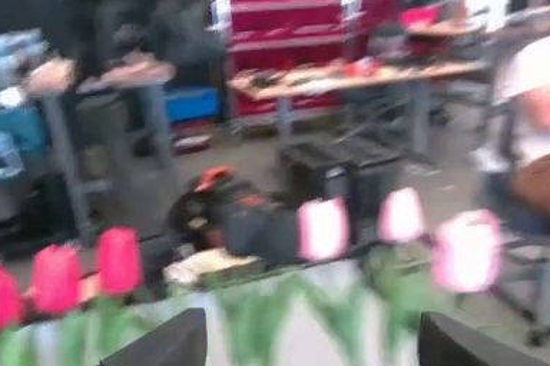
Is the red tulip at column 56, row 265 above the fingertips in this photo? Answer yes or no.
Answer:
Yes.
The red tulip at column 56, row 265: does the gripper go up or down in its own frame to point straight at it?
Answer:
In the tool frame, the vertical direction toward the red tulip at column 56, row 265 is down.
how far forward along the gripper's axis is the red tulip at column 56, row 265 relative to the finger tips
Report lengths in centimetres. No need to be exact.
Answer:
Depth-wise, along the approach, the red tulip at column 56, row 265 lies in front of the fingers by 20 cm.
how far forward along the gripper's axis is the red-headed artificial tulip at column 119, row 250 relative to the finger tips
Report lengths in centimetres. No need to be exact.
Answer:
Depth-wise, along the approach, the red-headed artificial tulip at column 119, row 250 lies in front of the fingers by 24 cm.
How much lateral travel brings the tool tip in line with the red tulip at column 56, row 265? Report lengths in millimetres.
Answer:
The lateral shift required before the jaws line up with the red tulip at column 56, row 265 is 161 mm to the left.
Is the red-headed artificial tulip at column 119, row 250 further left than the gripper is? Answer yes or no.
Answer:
yes
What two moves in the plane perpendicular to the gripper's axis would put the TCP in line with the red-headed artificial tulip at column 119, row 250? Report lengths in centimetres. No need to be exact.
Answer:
The sideways and vertical offset from the gripper's axis to the red-headed artificial tulip at column 119, row 250 is 13 cm to the left and 7 cm down.
